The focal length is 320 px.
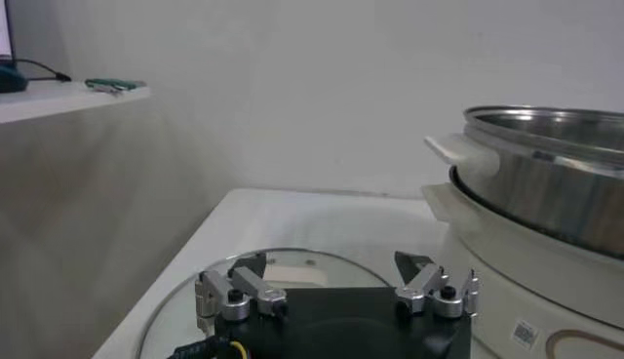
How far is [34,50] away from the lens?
0.64 m

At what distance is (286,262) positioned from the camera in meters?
0.44

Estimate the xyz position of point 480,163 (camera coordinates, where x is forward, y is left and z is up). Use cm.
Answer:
(27.8, -14.4, 1.7)

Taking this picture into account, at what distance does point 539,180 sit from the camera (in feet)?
0.79

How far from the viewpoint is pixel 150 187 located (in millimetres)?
724

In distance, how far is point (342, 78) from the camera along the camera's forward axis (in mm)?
610

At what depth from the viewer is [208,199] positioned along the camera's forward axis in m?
0.72

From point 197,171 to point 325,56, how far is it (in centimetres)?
36.3

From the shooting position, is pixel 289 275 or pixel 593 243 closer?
pixel 593 243

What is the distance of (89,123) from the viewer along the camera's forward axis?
68.5 centimetres

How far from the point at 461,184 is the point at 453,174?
0.095 feet

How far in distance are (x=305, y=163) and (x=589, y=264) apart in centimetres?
50.7

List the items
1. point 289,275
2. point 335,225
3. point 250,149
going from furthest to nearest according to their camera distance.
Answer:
point 250,149
point 335,225
point 289,275

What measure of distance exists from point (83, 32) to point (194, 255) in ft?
1.69

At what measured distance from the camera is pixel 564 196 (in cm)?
22.9

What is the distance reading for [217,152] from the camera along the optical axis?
682 mm

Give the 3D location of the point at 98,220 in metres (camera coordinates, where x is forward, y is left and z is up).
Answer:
(0.766, 0.521, -0.092)

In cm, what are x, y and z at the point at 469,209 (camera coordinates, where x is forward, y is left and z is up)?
(31.0, -15.0, -2.6)

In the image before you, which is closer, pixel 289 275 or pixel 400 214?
pixel 289 275

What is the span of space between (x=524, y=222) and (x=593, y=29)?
1.695ft

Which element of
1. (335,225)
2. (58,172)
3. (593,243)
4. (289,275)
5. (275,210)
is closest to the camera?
(593,243)

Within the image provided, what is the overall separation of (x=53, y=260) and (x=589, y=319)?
1.06m

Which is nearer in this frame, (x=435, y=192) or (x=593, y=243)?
(x=593, y=243)
